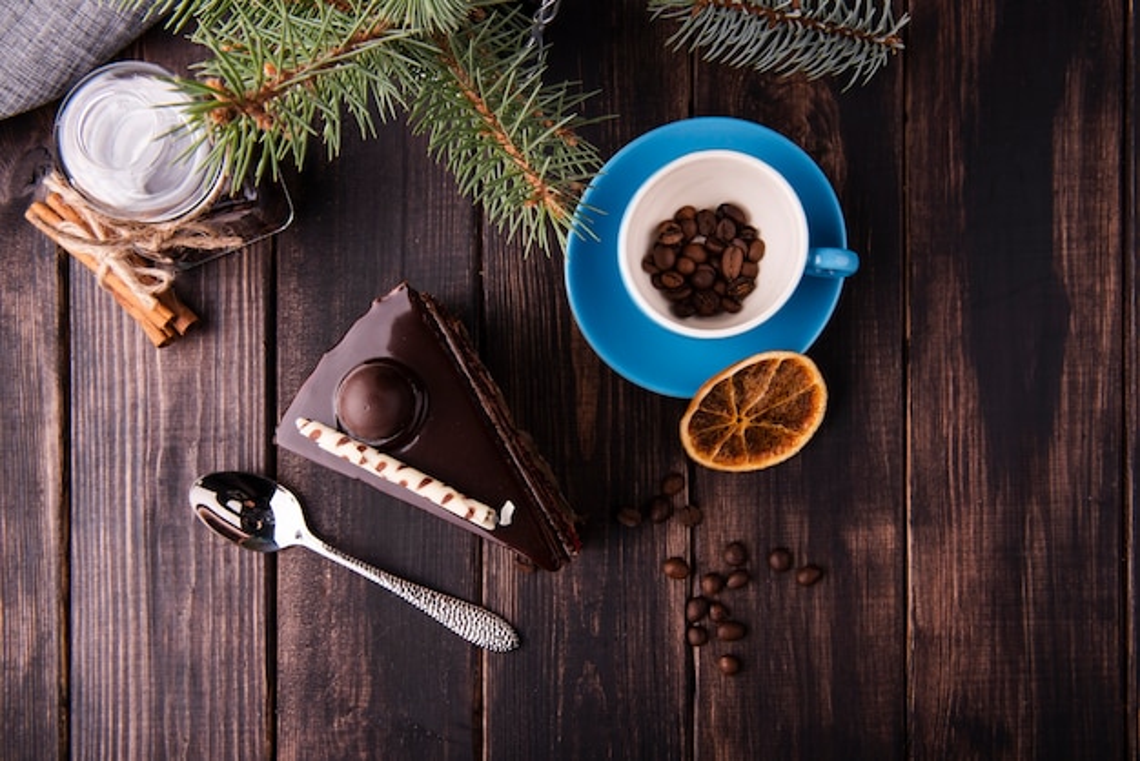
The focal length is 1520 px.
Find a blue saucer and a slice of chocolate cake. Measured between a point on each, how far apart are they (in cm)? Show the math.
Blue saucer: pixel (625, 317), depth ≈ 59.8 cm
Slice of chocolate cake: pixel (430, 430), depth ≈ 57.7 cm
Offset in the image plane ≈ 8.7 cm
Depth offset = 59.8 - 57.7 = 2.1 cm
Distance = sqrt(offset in the image plane^2 + depth offset^2) = sqrt(8.7^2 + 2.1^2) = 8.9 cm
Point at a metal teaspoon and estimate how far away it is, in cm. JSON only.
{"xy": [288, 527], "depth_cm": 62.0}
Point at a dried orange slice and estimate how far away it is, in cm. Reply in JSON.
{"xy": [754, 412], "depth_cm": 59.3}
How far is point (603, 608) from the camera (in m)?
0.625
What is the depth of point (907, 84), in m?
0.614
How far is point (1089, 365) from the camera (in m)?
0.620
